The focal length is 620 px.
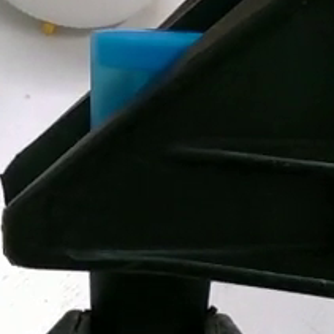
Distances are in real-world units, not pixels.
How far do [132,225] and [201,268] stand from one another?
0.052ft

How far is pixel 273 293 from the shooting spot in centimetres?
41.0

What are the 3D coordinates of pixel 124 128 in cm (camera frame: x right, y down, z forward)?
(-0.8, -0.7, 11.5)

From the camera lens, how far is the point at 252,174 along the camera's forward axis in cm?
11.5

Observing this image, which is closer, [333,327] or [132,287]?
[132,287]

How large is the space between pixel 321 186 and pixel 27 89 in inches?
14.32

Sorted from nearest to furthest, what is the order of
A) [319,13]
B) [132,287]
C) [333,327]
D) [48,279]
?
[319,13], [132,287], [48,279], [333,327]

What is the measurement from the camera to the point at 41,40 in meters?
0.48

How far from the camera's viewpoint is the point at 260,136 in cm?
11.4

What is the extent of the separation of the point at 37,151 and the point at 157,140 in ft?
0.10

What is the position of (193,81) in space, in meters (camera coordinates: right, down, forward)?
(0.005, -0.015, 0.111)

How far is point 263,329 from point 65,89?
0.22m

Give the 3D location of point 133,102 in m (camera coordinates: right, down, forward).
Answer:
(-0.006, -0.011, 0.115)

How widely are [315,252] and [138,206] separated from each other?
0.04m

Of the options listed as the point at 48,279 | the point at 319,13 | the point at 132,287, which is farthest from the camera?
the point at 48,279

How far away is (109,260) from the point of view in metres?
0.12

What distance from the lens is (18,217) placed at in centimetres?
11.7

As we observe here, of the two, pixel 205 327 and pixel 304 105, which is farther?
pixel 205 327

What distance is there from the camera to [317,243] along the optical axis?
119 mm

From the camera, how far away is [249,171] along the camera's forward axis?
11.5 cm

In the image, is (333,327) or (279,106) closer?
(279,106)

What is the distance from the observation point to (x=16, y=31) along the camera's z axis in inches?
18.75
